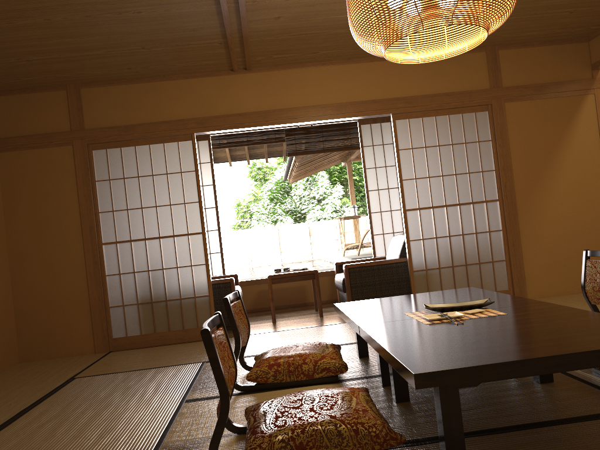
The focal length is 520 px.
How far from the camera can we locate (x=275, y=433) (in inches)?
72.9

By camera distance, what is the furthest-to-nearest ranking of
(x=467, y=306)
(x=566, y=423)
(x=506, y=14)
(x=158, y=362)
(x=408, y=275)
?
(x=408, y=275) → (x=158, y=362) → (x=467, y=306) → (x=506, y=14) → (x=566, y=423)

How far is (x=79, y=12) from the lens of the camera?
3472mm

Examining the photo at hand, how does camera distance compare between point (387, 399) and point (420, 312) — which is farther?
point (420, 312)

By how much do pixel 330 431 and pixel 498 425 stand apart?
718 millimetres

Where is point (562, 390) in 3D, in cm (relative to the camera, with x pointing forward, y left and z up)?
(238, -120, -71)

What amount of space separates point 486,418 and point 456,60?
12.7ft

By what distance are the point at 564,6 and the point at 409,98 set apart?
145 centimetres

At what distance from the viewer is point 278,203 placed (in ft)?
55.8

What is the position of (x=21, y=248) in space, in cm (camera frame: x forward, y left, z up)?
(476, 255, -12)

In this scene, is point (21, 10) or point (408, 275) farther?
point (408, 275)

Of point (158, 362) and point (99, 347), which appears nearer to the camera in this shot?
point (158, 362)

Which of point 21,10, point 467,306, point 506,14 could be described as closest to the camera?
point 506,14

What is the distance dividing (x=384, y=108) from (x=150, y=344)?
10.3 feet

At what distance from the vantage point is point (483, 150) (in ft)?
28.3

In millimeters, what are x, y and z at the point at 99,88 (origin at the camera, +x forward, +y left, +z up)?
(4837, 1868, 1370)

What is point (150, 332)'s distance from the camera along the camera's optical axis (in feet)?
25.4

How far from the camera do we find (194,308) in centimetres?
768

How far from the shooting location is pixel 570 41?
512 cm

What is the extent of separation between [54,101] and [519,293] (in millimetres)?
4764

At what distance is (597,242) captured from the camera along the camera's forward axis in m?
5.11

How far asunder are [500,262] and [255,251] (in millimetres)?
6233

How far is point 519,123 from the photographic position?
5.08m
